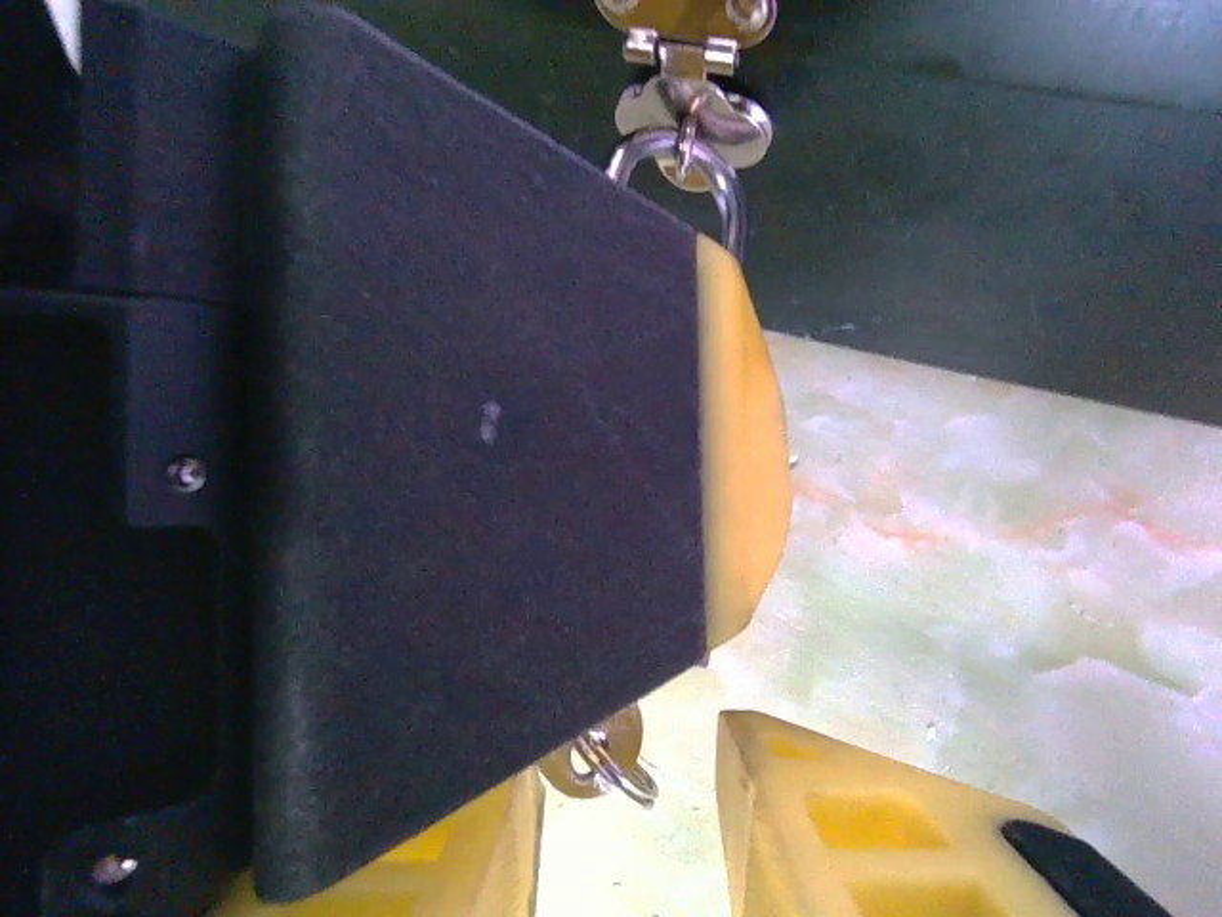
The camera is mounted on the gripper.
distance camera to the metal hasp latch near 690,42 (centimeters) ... 10
